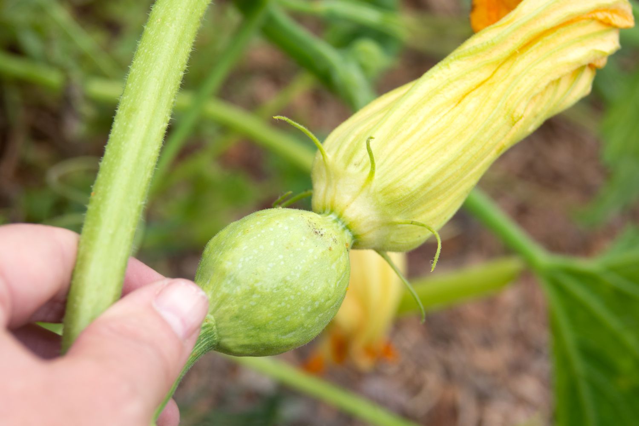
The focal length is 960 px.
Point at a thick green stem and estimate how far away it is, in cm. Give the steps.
Location: (506, 229)
Opposite edges: (469, 195), (545, 263)
Size in pixels = sqrt((545 - 469)^2 + (263 - 195)^2) = 102 px
Real size ≈ 3.6 cm
Distance = focal length * real size / size in pixels = 960 * 3.6 / 102 = 33.9 cm
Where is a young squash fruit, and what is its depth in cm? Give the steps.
Location: (274, 280)
Opposite edges: (214, 337), (339, 222)
Size in pixels = sqrt((339 - 214)^2 + (337 - 222)^2) = 170 px
Real size ≈ 4.0 cm
Distance = focal length * real size / size in pixels = 960 * 4.0 / 170 = 22.6 cm
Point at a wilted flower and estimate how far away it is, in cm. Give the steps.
Location: (364, 313)
Opposite edges: (342, 362), (392, 253)
Size in pixels = sqrt((392 - 342)^2 + (362 - 253)^2) = 120 px
Real size ≈ 4.6 cm
Distance = focal length * real size / size in pixels = 960 * 4.6 / 120 = 36.8 cm
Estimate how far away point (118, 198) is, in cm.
21.7
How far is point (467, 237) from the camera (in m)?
0.535
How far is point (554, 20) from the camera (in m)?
0.241
